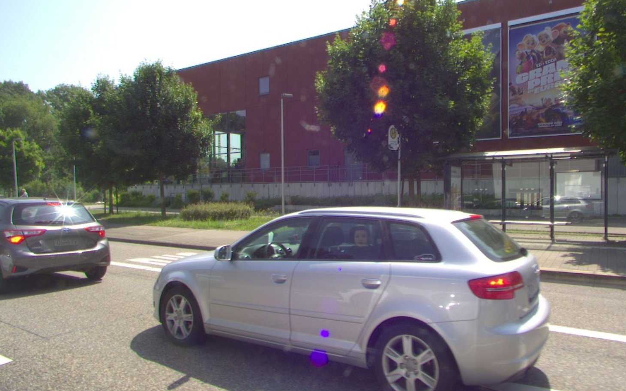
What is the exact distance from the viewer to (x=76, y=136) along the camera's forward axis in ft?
83.2

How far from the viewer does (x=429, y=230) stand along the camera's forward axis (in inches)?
125

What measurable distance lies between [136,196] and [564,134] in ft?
107

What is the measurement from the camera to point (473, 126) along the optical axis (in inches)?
550

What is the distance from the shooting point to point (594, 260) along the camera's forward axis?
27.4 ft

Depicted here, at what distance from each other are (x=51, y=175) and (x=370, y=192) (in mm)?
77676

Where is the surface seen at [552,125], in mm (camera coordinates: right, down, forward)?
(12877, -3637, 21576)

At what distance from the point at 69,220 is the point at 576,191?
12581 mm

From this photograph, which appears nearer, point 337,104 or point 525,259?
point 525,259

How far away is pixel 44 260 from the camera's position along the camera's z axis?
7.21 meters

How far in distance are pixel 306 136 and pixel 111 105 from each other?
13.1m

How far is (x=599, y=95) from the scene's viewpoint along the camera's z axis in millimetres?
9856

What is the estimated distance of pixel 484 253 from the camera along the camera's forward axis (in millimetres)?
2916

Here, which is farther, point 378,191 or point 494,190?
point 378,191

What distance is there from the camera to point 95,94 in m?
26.8

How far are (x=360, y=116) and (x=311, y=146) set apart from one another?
61.8 ft

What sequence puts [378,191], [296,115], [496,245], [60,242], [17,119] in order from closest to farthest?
[496,245]
[60,242]
[378,191]
[296,115]
[17,119]

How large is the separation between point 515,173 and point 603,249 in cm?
1419

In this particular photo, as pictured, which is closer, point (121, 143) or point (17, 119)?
point (121, 143)

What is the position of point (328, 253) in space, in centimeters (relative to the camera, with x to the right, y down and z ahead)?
(16, 54, 413)

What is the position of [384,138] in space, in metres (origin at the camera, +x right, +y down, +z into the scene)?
(2.41, -1.86, 13.92)

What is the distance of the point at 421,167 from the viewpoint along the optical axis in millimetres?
13990

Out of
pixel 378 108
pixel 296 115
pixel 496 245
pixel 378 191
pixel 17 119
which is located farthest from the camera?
pixel 17 119
